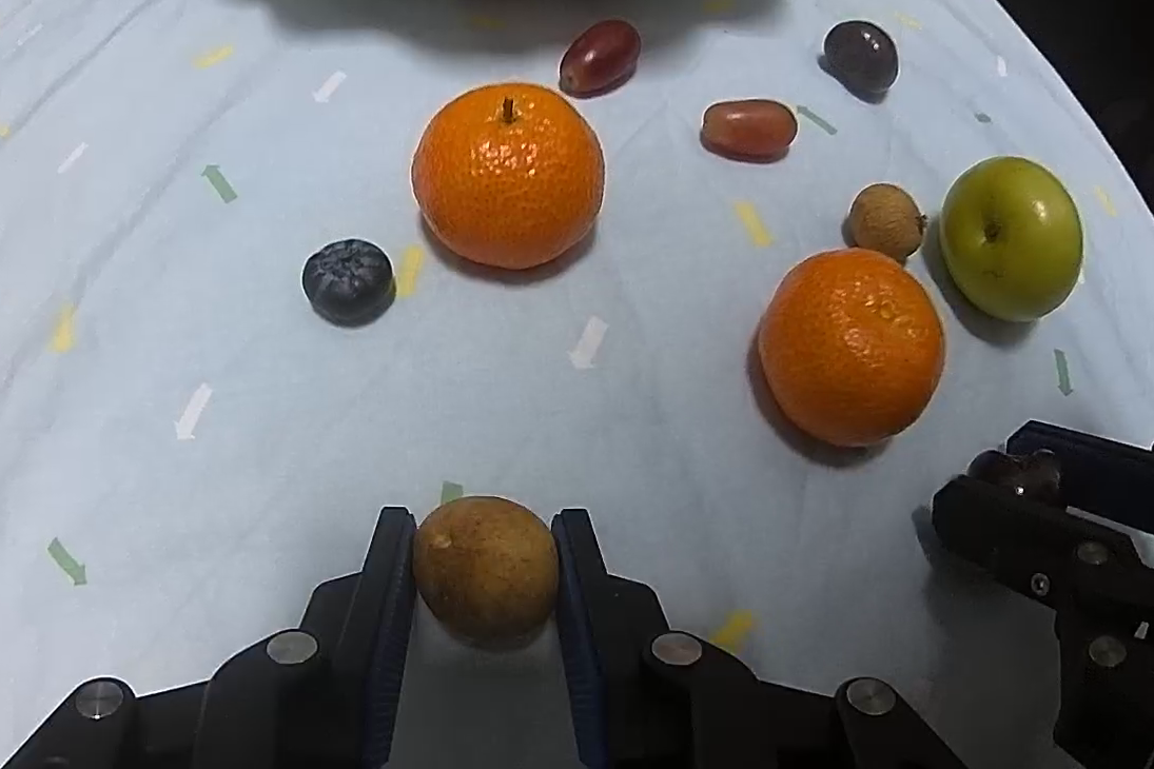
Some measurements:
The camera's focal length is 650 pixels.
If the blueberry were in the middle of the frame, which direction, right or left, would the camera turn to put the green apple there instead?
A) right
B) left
A
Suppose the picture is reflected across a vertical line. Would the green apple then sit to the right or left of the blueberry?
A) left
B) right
A
